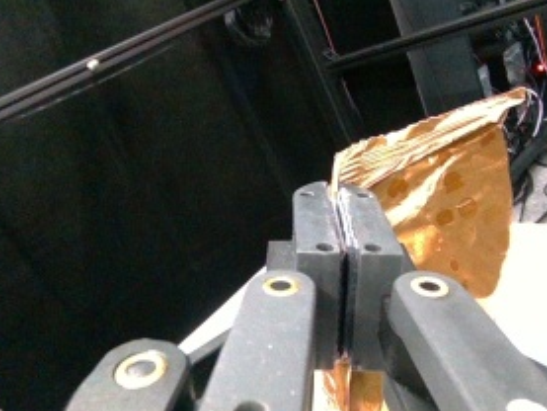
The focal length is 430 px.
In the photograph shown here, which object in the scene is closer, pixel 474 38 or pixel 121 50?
pixel 121 50

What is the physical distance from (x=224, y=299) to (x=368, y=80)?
88.3 centimetres

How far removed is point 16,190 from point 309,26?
97.4cm

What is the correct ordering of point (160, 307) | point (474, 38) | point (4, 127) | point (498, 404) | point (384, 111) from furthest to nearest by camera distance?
point (474, 38)
point (384, 111)
point (160, 307)
point (4, 127)
point (498, 404)

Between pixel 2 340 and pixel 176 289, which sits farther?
pixel 176 289

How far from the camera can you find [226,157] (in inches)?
54.92

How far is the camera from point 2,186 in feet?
3.473

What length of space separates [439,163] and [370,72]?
4.559 feet

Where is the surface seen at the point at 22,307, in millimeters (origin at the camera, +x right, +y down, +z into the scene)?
(-622, 253, 1093)

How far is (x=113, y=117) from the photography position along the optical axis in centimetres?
119.3

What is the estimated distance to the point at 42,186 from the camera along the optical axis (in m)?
1.107

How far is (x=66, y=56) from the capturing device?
1105 millimetres

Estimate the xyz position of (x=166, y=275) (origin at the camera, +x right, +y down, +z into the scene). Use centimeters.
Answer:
(-31.7, 21.0, 130.1)

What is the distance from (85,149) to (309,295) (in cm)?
121.2

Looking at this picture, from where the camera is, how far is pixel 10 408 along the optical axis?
1.092 meters

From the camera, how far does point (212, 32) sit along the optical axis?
4.371ft

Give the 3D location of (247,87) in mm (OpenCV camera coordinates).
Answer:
(-83, -387, 1417)

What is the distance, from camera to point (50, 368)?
113.3 centimetres

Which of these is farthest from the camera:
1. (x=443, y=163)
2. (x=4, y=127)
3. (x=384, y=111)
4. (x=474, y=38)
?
(x=474, y=38)

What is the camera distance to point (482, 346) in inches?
2.19

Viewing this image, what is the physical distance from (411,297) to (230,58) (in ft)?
4.598

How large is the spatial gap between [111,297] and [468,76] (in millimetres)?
1308

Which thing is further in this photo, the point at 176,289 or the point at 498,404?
the point at 176,289
